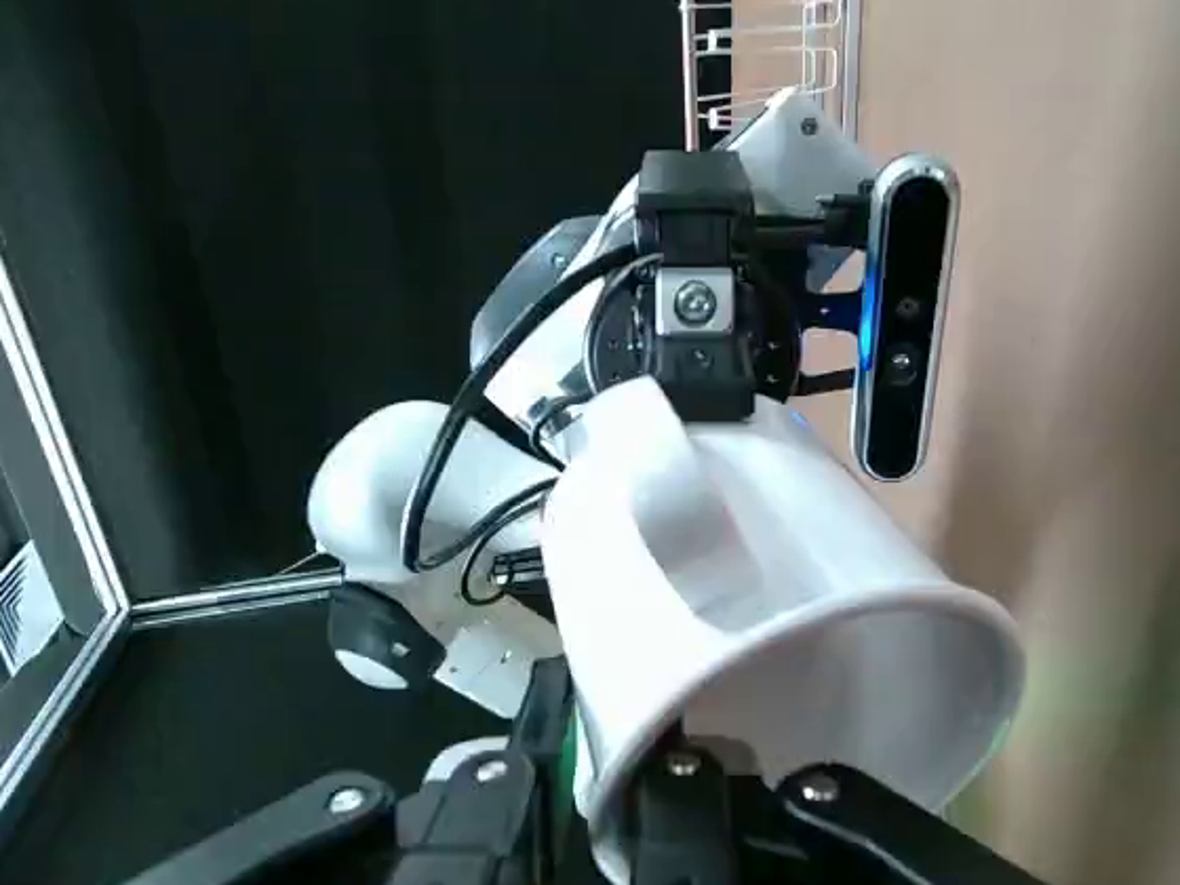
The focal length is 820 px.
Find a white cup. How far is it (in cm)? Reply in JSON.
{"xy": [742, 595], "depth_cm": 17.1}
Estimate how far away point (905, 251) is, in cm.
29.0
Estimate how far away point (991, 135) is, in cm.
65.9
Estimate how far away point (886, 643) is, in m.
0.208
